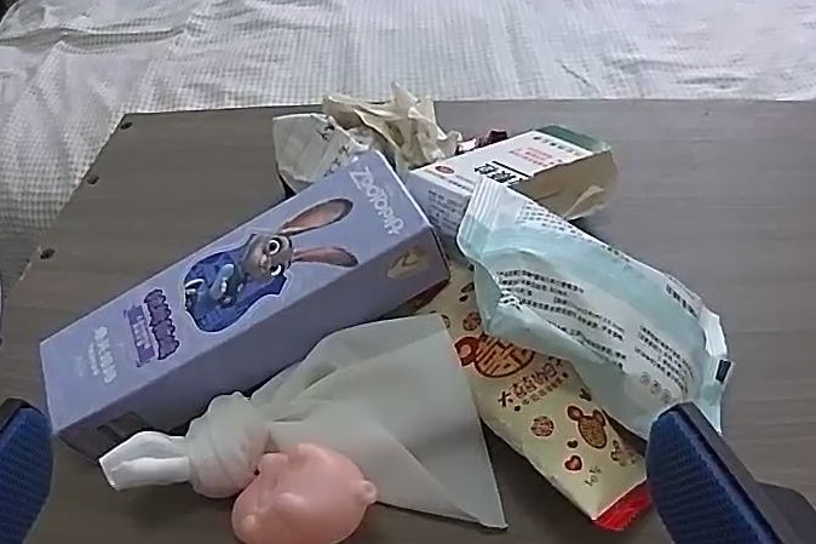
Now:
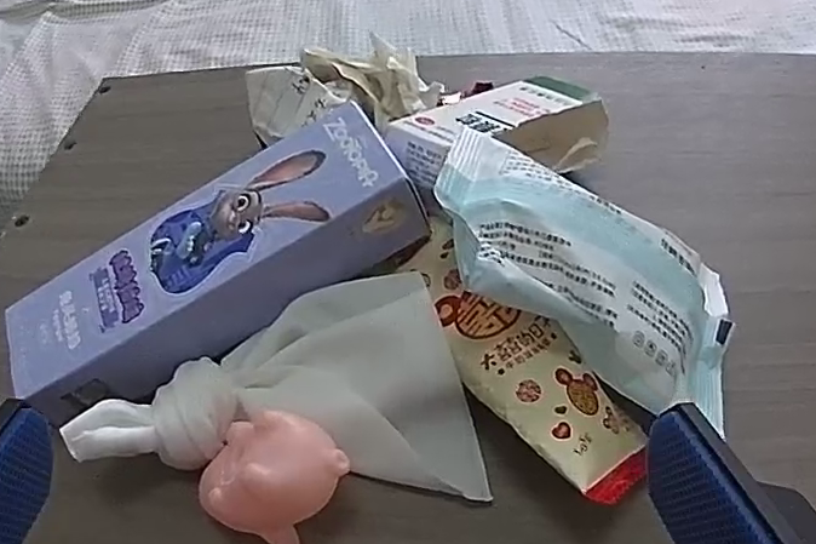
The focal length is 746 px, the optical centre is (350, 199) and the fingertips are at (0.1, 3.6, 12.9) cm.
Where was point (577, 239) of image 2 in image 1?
[589, 286]
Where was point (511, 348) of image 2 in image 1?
[526, 386]
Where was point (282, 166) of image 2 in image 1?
[311, 212]
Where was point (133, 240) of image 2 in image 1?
[167, 280]
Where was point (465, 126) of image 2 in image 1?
[483, 176]
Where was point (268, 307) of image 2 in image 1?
[297, 345]
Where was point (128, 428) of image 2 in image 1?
[164, 458]
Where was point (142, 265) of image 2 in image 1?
[176, 304]
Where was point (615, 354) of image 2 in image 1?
[623, 393]
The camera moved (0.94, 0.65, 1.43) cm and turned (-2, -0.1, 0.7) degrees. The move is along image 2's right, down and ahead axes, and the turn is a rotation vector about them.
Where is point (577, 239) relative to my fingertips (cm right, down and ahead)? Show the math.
Same point in image 1: (589, 286)
Lens distortion: too large to triangulate
Estimated depth ~ 20.2 cm
Right of the camera ~ 6.4 cm
Down from the camera ~ 1.1 cm
Offset = (right, down, depth) - fingertips = (6.4, 1.1, 20.2) - (0.1, 3.6, 12.9) = (6.3, -2.5, 7.3) cm
Between the fingers? no
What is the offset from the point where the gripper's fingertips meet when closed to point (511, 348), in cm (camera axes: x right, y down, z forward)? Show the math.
Same point in image 1: (526, 386)
Lens distortion: too large to triangulate
Estimated depth ~ 20.6 cm
Right of the camera ~ 4.6 cm
Down from the camera ~ 4.2 cm
Offset = (right, down, depth) - fingertips = (4.6, 4.2, 20.6) - (0.1, 3.6, 12.9) = (4.5, 0.6, 7.7) cm
Between the fingers? no
